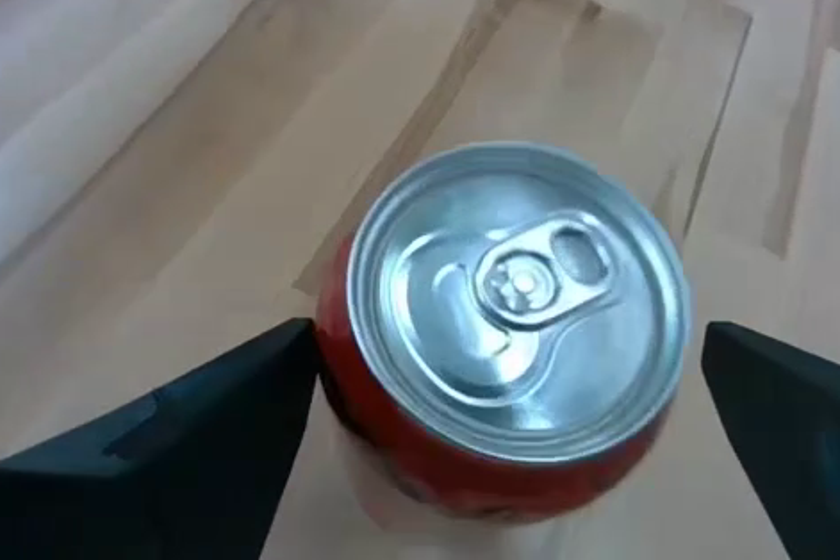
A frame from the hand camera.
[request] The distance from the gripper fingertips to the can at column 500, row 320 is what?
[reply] approx. 0.6 in
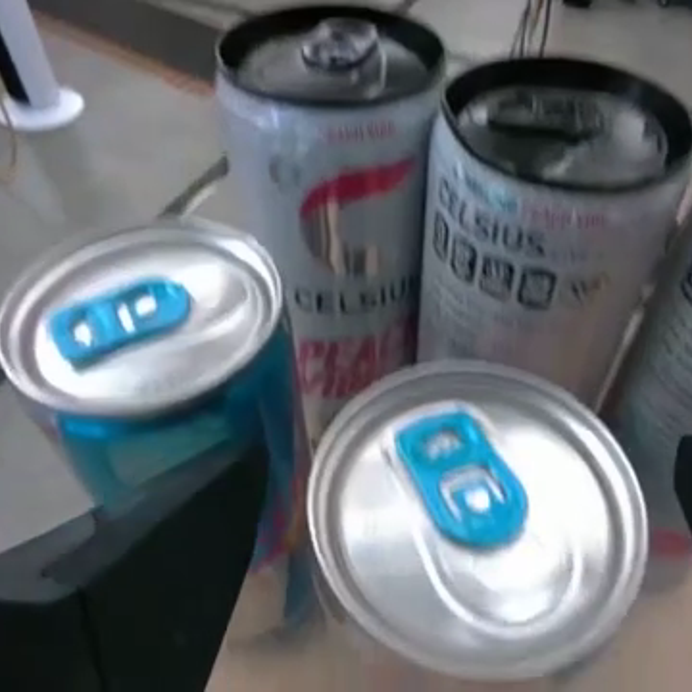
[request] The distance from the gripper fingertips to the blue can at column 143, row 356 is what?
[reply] approx. 2.4 in
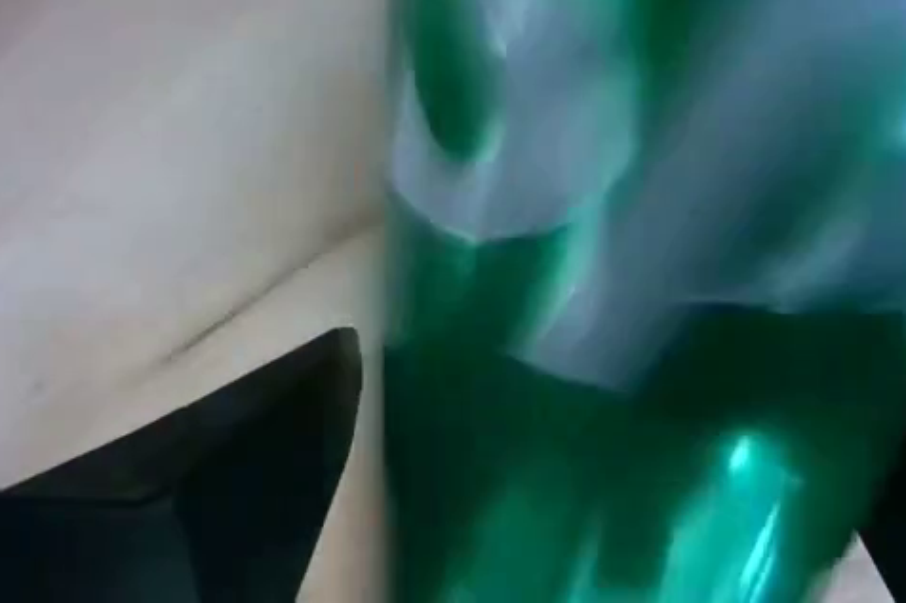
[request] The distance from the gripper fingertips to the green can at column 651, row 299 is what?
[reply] approx. 0.6 in
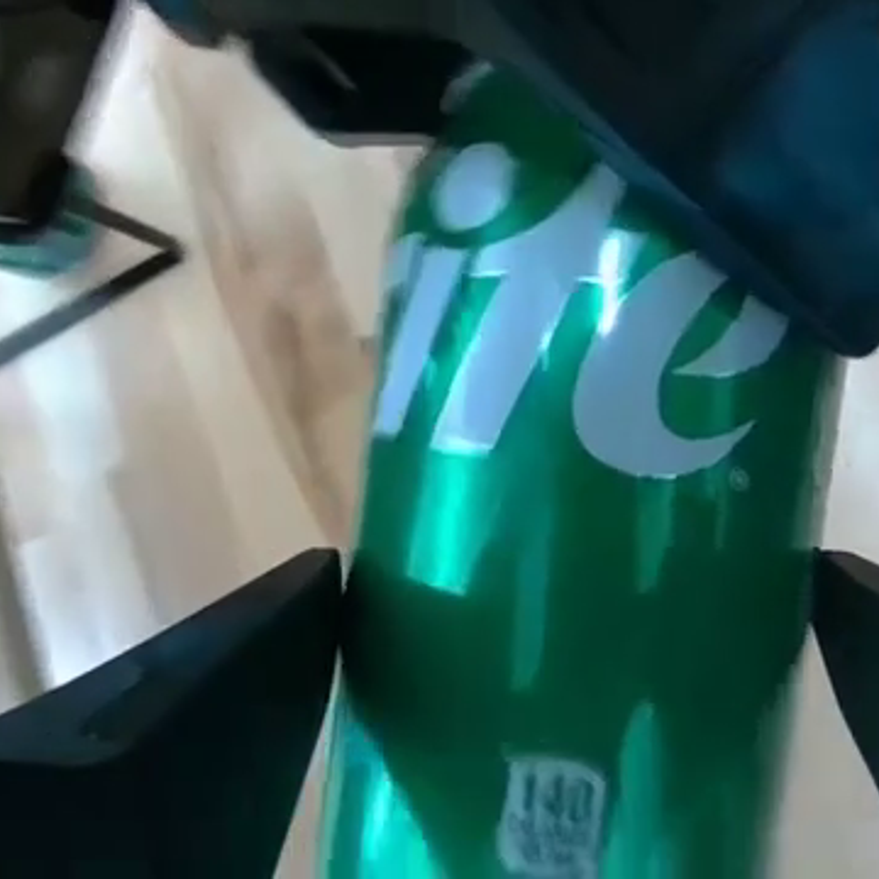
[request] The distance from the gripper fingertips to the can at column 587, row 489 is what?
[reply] approx. 1.3 in
